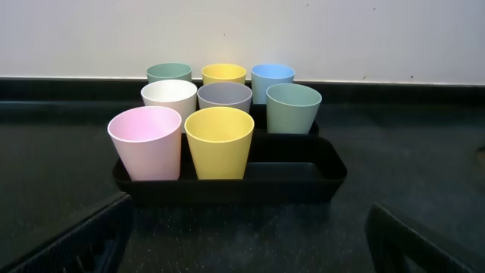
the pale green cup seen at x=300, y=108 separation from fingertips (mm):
235
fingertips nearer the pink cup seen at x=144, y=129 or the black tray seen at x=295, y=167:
pink cup
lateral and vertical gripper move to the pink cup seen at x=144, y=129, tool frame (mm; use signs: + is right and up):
(-117, -42)
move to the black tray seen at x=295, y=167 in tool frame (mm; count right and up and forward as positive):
(67, -114, 217)
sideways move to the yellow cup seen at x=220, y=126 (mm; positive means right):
-34
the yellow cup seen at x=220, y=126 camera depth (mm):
296
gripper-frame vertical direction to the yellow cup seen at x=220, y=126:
down
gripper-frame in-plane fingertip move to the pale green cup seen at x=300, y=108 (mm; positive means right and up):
(64, -31)
